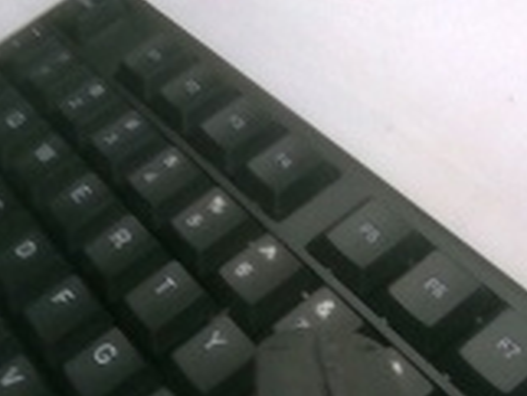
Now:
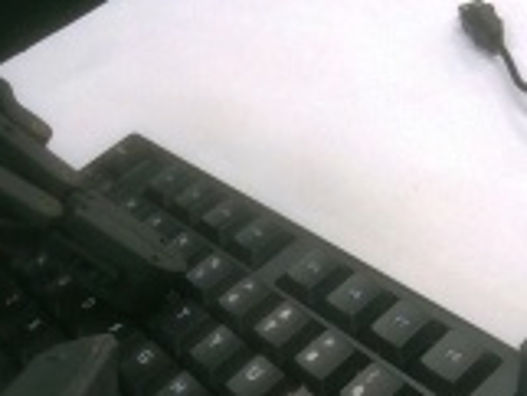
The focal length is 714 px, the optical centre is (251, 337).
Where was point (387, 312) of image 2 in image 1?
[486, 328]
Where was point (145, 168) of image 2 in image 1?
[120, 34]
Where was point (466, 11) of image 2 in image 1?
out of view
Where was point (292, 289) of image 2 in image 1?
[334, 263]
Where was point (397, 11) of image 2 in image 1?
out of view
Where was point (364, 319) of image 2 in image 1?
[448, 335]
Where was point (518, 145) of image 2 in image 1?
out of view
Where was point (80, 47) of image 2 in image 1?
out of view
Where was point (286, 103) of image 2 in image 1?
out of view
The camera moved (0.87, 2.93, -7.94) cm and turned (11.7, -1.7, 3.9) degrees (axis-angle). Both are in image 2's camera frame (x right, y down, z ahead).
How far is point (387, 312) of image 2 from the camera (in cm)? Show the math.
Same point in image 1: (486, 328)
Lens distortion: small
Corrected for the turn = (486, 328) rotated by (-11.7, 1.7, -3.9) degrees = (518, 459)
Parallax in y = 459 - 312 = 147 px
Pixels from centre = 459 - 337 = 122 px
Depth = (focal length · move down - pixels from centre · move ahead) / parallax = (714 · 2.93 - 122 · (-7.94)) / 147 = (2092.02 - (-968.68)) / 147 = 3060.7 / 147 = 20.8 cm
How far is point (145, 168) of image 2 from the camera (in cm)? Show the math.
Same point in image 1: (120, 34)
Lens distortion: small
Corrected for the turn = (120, 34) rotated by (-11.7, 1.7, -3.9) degrees = (135, 203)
Parallax in y = 203 - 168 = 35 px
Pixels from centre = 203 - 337 = -134 px
Depth = (focal length · move down - pixels from centre · move ahead) / parallax = (714 · 2.93 - (-134) · (-7.94)) / 35 = (2092.02 - 1063.96) / 35 = 1028.06 / 35 = 29.4 cm
